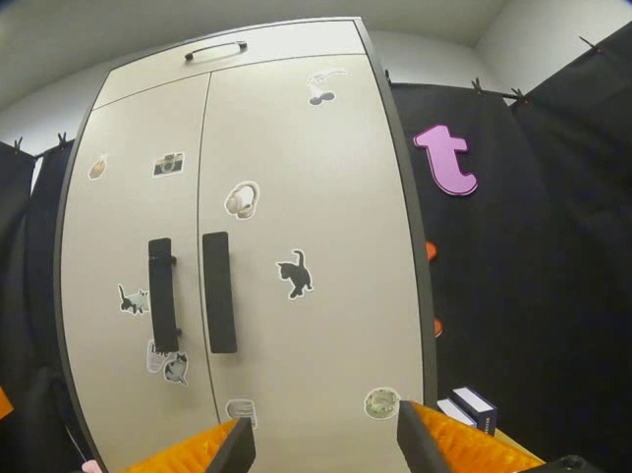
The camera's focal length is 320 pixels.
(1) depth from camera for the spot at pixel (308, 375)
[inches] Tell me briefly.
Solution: I'd estimate 11.7 inches.
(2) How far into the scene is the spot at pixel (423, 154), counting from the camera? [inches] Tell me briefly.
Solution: Maybe 34.2 inches.
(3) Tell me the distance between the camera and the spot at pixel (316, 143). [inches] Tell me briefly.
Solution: The spot at pixel (316, 143) sits about 14.6 inches away.
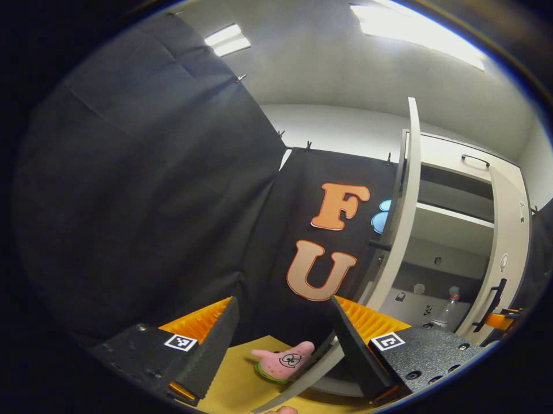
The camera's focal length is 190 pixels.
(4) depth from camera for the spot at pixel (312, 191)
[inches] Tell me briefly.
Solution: I'd estimate 37.9 inches.
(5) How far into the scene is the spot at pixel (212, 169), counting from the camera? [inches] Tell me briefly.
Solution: Maybe 26.0 inches.
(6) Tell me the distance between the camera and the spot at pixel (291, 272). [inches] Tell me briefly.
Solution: The spot at pixel (291, 272) sits about 32.7 inches away.
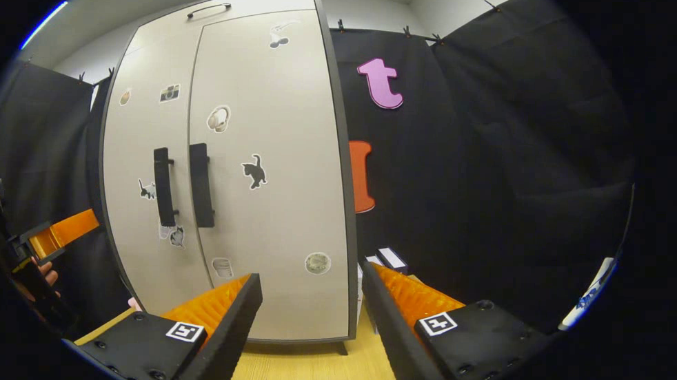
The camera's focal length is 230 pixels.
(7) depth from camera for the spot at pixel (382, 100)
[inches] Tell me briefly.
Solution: I'd estimate 31.7 inches.
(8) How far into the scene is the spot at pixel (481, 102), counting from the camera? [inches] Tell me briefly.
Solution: Maybe 29.9 inches.
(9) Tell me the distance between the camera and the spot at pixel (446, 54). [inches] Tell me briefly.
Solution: The spot at pixel (446, 54) sits about 32.2 inches away.
